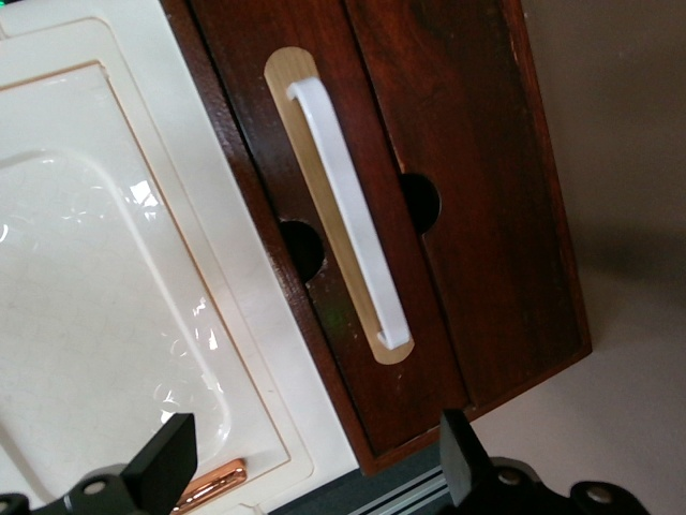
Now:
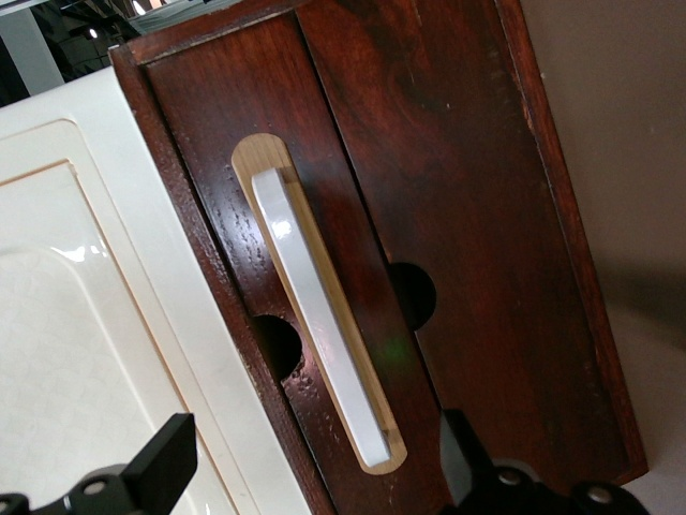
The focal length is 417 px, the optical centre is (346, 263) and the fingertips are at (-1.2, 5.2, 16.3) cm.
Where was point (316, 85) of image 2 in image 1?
[341, 5]
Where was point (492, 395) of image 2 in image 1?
[482, 290]
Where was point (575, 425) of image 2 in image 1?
[543, 314]
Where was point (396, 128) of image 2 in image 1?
[409, 51]
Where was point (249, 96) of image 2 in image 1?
[280, 10]
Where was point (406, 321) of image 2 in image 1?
[414, 226]
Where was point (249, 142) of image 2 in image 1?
[281, 55]
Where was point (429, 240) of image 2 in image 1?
[435, 154]
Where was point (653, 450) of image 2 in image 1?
[596, 333]
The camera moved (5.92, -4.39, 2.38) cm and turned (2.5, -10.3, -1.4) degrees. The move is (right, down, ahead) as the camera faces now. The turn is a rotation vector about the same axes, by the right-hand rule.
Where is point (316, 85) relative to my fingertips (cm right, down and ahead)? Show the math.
Same point in image 1: (341, 5)
Lens distortion: small
With the camera's turn undone = (341, 5) rotated by (-2.5, 10.3, 1.4) degrees = (422, 27)
Shift in x = 422 - 316 = 106 px
Pixels from centre = 422 - 346 = 76 px
Depth = (focal length · move right - pixels from centre · move ahead) / shift = (417 · 5.92 - 76 · 2.38) / 106 = (2468.64 - 180.88) / 106 = 2287.76 / 106 = 21.6 cm
Right of the camera = (x - centre x) · depth / focal length = (316 - 346) · 21.6 / 417 = -1.6 cm
Down from the camera = (y - centre y) · depth / focal length = (85 - 263) · 21.6 / 417 = -9.2 cm
From the fingertips = (right, down, depth) - fingertips = (-1.6, -9.2, 21.6) - (-1.2, 5.2, 16.3) = (-0.4, -14.4, 5.3) cm
Between the fingers? no
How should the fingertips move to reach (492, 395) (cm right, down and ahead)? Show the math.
Same point in image 1: (482, 290)
Lens distortion: small
With the camera's turn undone = (482, 290) rotated by (-2.5, 10.3, 1.4) degrees = (571, 316)
Shift in x = 571 - 492 = 79 px
Pixels from centre = 571 - 346 = 225 px
Depth = (focal length · move right - pixels from centre · move ahead) / shift = (417 · 5.92 - 225 · 2.38) / 79 = (2468.64 - 535.5) / 79 = 1933.14 / 79 = 24.5 cm
Right of the camera = (x - centre x) · depth / focal length = (492 - 346) · 24.5 / 417 = 8.6 cm
Down from the camera = (y - centre y) · depth / focal length = (395 - 263) · 24.5 / 417 = 7.8 cm
From the fingertips = (right, down, depth) - fingertips = (8.6, 7.8, 24.5) - (-1.2, 5.2, 16.3) = (9.8, 2.6, 8.2) cm
Between the fingers? no
